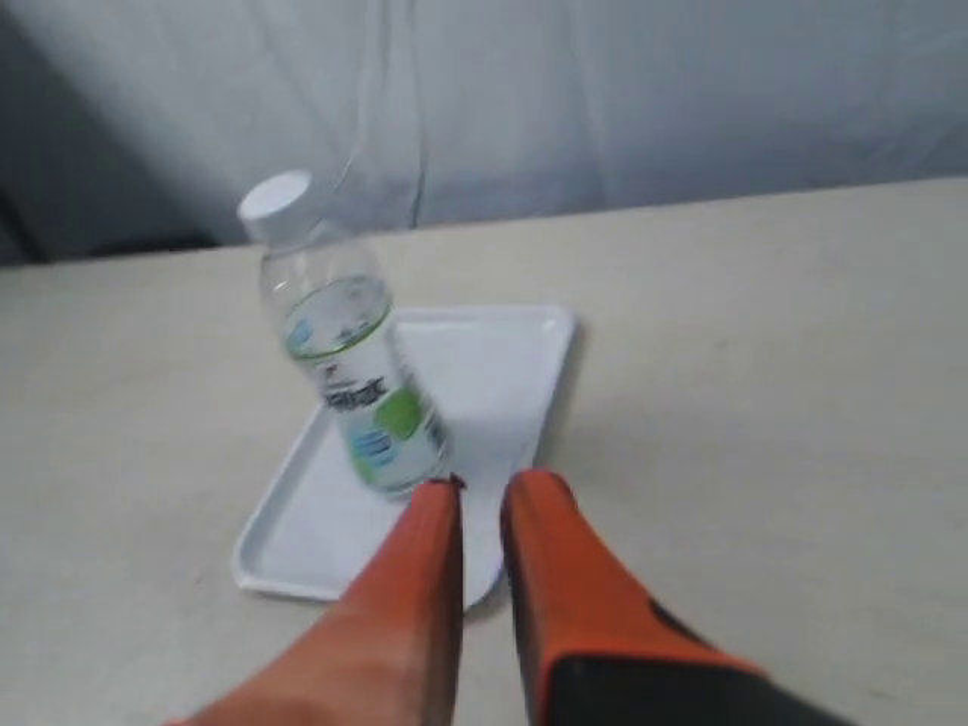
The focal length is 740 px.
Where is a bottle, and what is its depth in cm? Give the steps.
Position in the image: (327, 301)
Endpoints: (292, 359), (390, 310)
Apparent span = sqrt((390 - 292)^2 + (359 - 310)^2) = 110 px
True span ≈ 6.6 cm
Distance = focal length * true span / apparent span = 740 * 6.6 / 110 = 44.4 cm
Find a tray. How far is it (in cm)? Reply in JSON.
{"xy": [489, 363], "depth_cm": 62.4}
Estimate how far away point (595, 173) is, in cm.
79.4
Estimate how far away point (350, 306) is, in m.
0.437
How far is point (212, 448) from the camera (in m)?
0.623
